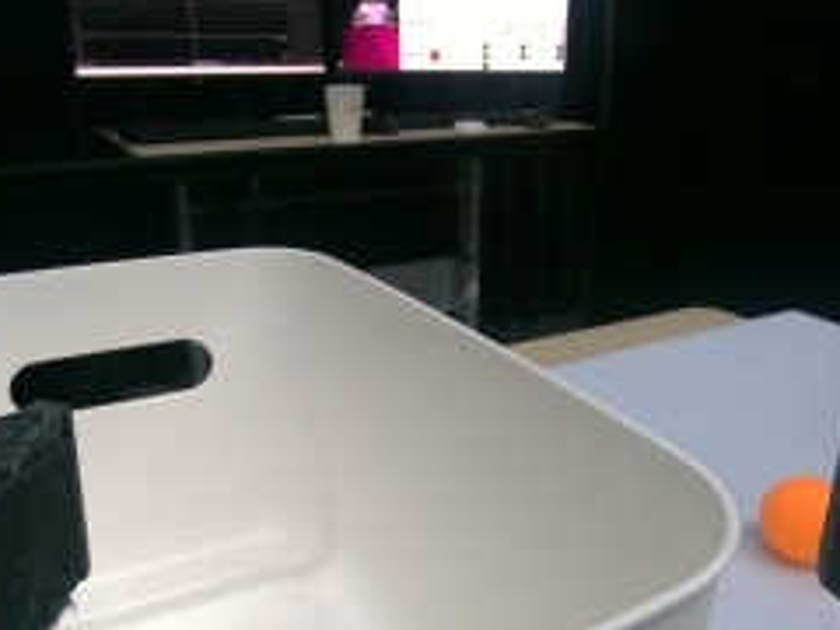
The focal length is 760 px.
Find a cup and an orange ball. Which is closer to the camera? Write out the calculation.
Cup: at (341, 92), depth: about 157.3 cm
Orange ball: at (796, 505), depth: about 35.7 cm
Compare the depths: 35.7 < 157.3
Closer: orange ball
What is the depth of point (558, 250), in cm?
253.2
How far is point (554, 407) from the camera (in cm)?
20.0
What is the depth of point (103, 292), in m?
0.315
